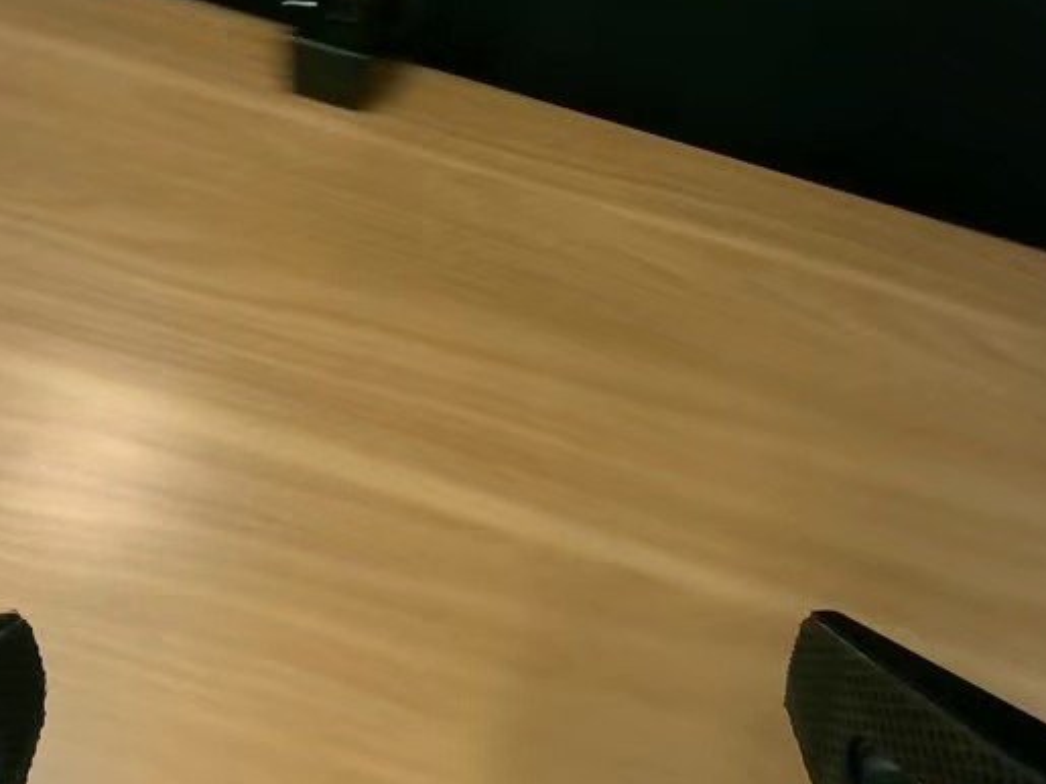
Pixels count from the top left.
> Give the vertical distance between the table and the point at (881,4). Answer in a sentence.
The point at (881,4) is 5.2 cm above the table.
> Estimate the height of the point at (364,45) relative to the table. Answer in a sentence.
Relative to the table, the height of the point at (364,45) is 3.3 cm.
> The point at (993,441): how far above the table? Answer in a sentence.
Relative to the table, the height of the point at (993,441) is 0.0 cm.
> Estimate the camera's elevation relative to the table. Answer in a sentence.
The camera is 29.0 cm above the table.
